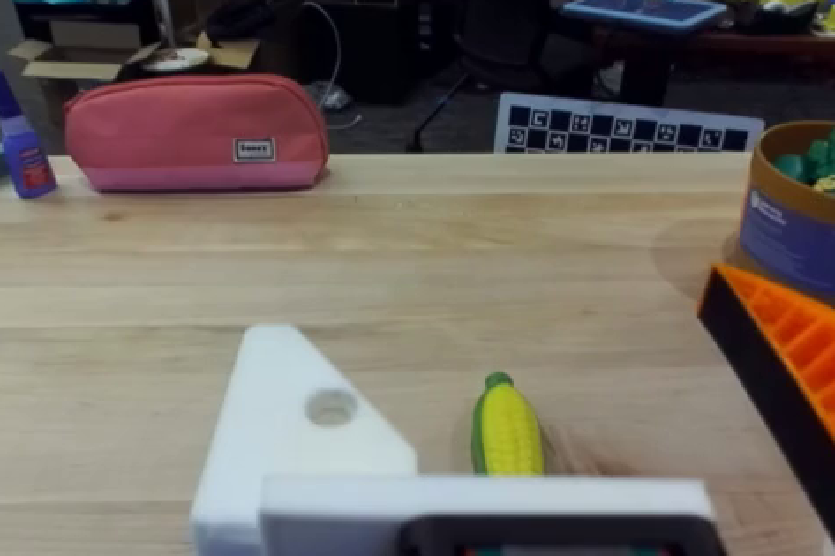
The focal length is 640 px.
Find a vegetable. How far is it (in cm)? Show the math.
Location: (507, 426)
Edge pixels: (472, 423), (537, 423)
Span in the image = 537 - 472 = 65 px
Actual span ≈ 3.4 cm
Distance = focal length * actual span / span in the image = 640 * 3.4 / 65 = 33.5 cm
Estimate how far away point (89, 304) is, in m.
0.463
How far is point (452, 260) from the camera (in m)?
0.512
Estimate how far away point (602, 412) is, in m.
0.380
